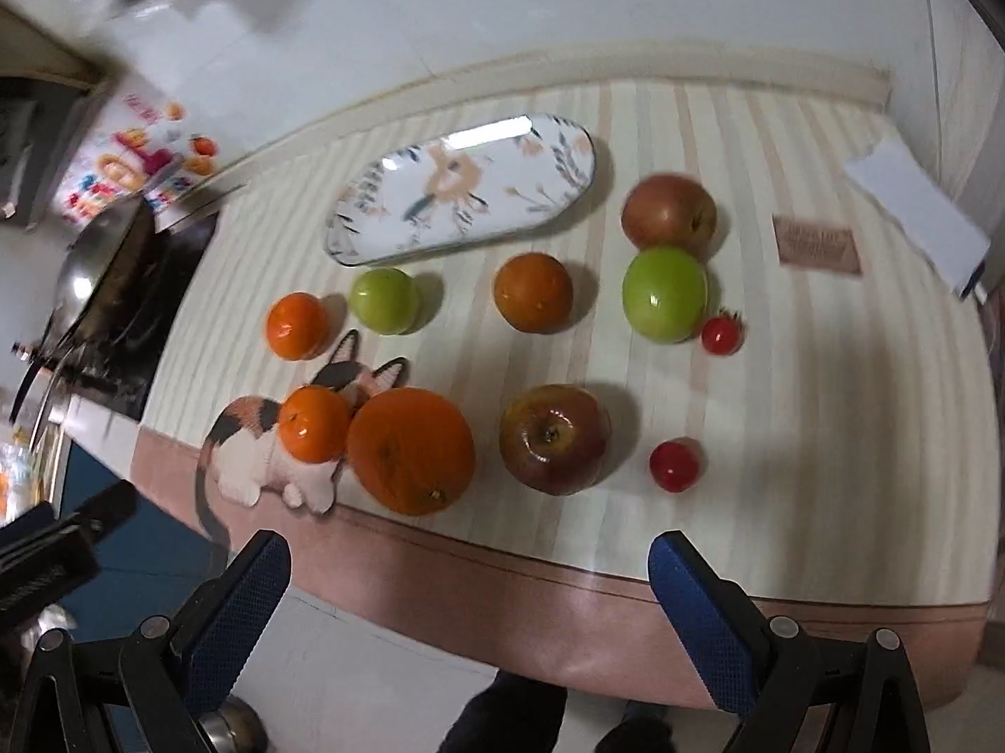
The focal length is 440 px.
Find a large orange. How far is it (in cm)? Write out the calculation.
Pixel: (411, 448)
Endpoints: (378, 393), (445, 507)
Size in pixels = √((445 − 378)² + (507 − 393)²) = 132 px
Real size ≈ 7.9 cm
Depth = focal length × real size ÷ size in pixels = 440 × 7.9 ÷ 132 = 26.3 cm
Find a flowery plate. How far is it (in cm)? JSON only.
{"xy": [504, 177], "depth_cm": 35.6}
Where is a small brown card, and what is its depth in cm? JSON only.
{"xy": [819, 246], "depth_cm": 22.8}
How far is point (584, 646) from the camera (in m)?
0.225
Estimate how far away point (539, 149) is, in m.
0.347
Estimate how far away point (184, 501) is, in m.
0.417
